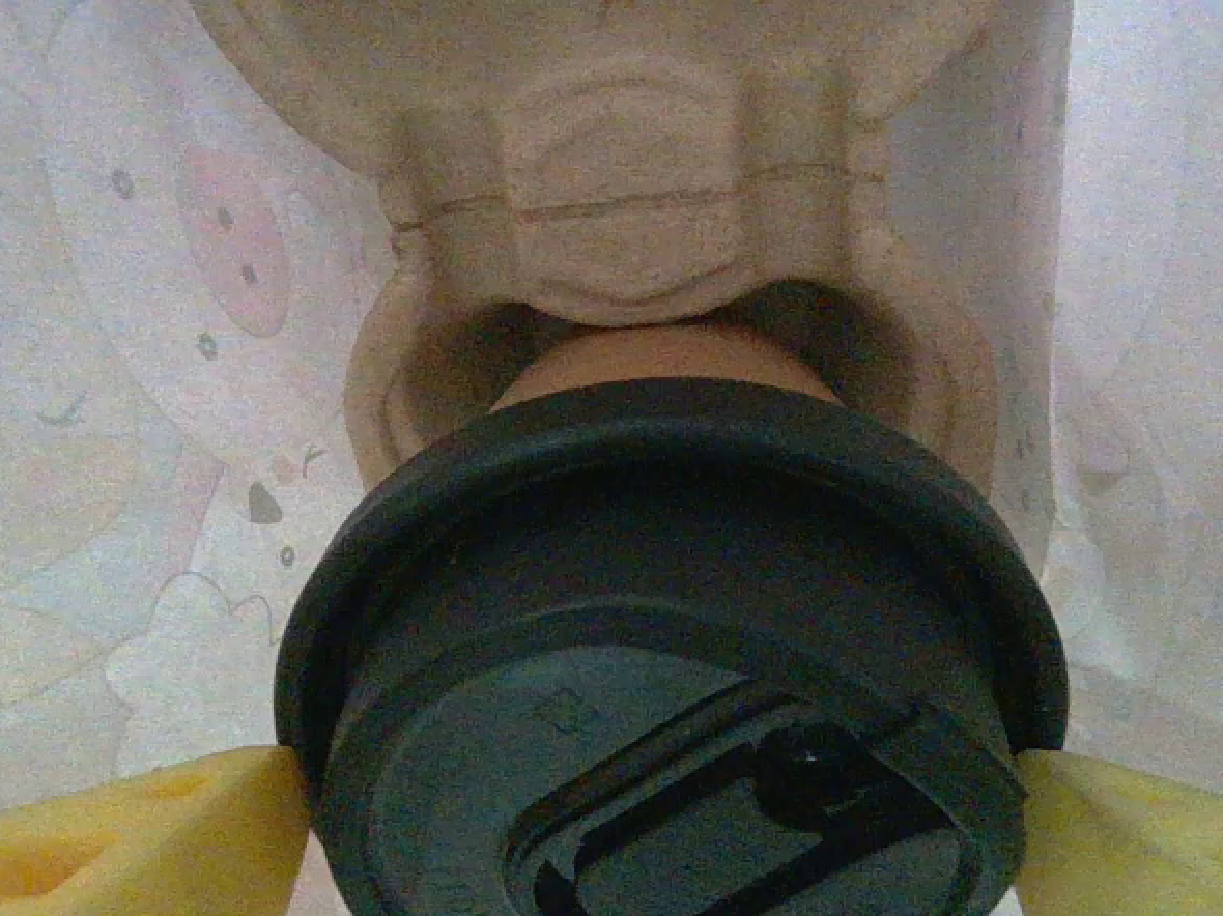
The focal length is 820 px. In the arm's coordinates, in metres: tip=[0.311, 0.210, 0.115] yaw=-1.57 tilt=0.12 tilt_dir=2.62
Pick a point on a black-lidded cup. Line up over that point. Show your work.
Black-lidded cup: at (670, 707)
Where the gripper would land: (656, 788)
Error right in the picture ~ 0.001 m
Error up in the picture ~ 0.021 m
Picture right, in the arm's axes = (cos(yaw), sin(yaw)) = (cos(-1.57), sin(-1.57)) = (0.001, -1.000)
Picture up, in the arm's axes = (-sin(yaw), cos(yaw)) = (1.000, 0.001)
Move = error right * picture right + error up * picture up = 0.001 * (0.001, -1.000) + 0.021 * (1.000, 0.001) = (0.021, -0.001) m
Goal = tip + move = (0.311, 0.210) + (0.021, -0.001) = (0.332, 0.209) m
Distance to move = sqrt(0.021**2 + (-0.001)**2) = 0.021 m
Already lined up (within 0.02 m)? 0.021 >= 0.02, so no
